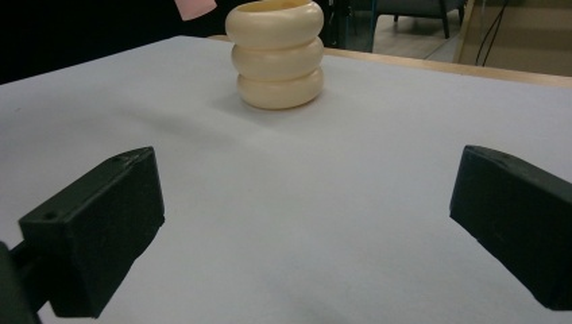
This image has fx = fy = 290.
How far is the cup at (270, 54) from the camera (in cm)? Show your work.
Real size ≈ 9.9 cm
Edge pixels: (231, 54), (323, 54)
Size in pixels = 323 - 231 = 92 px
Depth = focal length · real size / size in pixels = 290 · 9.9 / 92 = 31.2 cm
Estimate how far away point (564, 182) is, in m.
0.067
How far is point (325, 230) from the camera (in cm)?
18.4
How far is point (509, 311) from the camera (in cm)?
13.4
